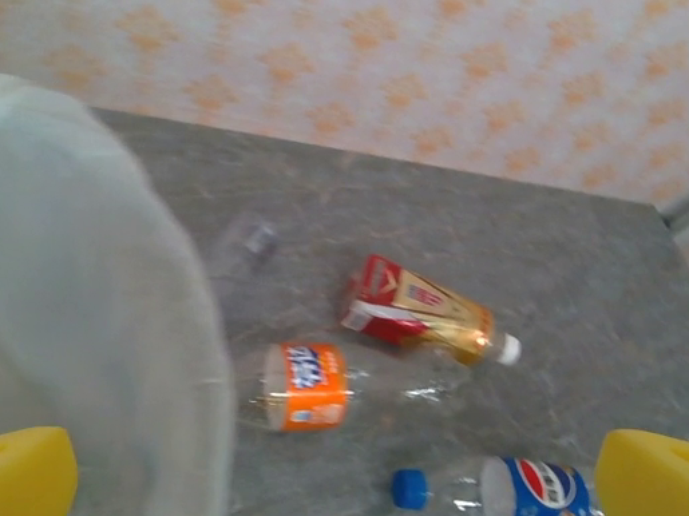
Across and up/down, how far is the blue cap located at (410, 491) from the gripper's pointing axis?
2.4 in to the right, 10.8 in down
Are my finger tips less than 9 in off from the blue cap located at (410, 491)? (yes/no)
No
